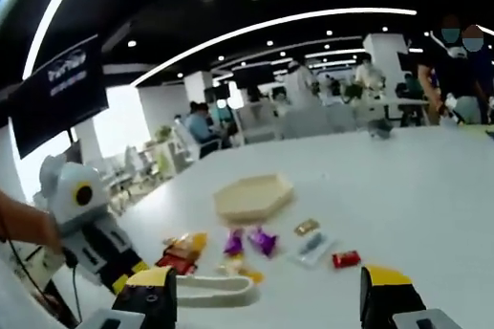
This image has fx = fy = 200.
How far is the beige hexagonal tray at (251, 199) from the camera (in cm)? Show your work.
Actual span ~ 19.7 cm
Edges: (214, 205), (292, 194)
Span in pixels = sqrt((292 - 214)**2 + (205 - 194)**2) = 79 px
Distance = focal length * actual span / span in pixels = 200 * 19.7 / 79 = 49.9 cm
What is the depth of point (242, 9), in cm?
272.0
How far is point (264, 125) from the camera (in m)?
2.276
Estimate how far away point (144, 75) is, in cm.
407.7
